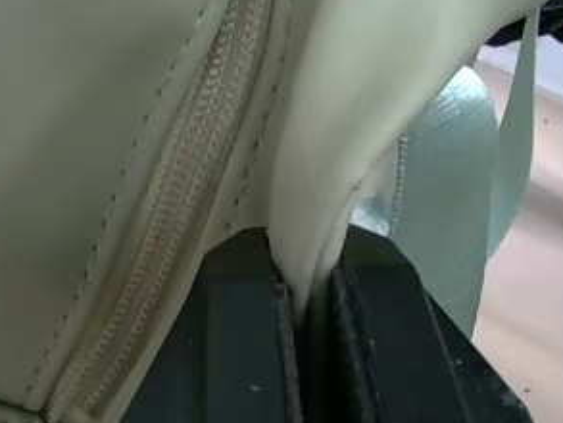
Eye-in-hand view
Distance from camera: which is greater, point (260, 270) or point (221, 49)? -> Point (221, 49) is the farther one.
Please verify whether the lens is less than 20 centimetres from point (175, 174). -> Yes
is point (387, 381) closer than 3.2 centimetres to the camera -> No
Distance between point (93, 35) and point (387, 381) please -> approx 5.9 centimetres
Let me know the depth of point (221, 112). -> Depth: 9.8 centimetres.
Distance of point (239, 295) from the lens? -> 7.2 centimetres from the camera.
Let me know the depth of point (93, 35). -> The camera is 9.6 centimetres from point (93, 35).
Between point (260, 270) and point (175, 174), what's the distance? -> About 2.8 centimetres, straight-line.
